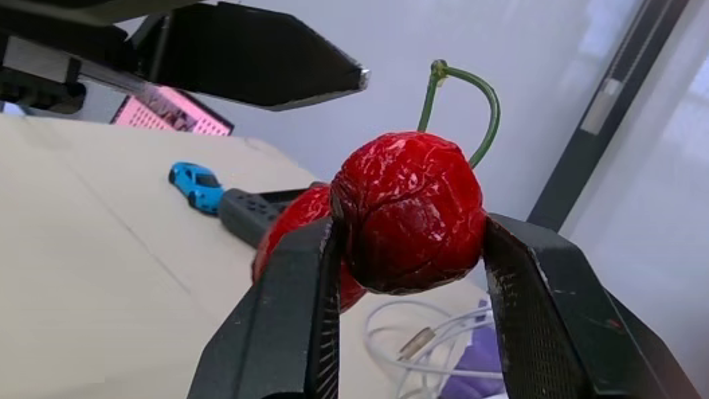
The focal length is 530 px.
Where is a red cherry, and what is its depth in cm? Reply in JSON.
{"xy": [406, 199], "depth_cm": 9.1}
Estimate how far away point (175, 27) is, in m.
0.134
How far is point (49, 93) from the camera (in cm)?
12.0
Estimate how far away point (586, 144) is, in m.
0.743
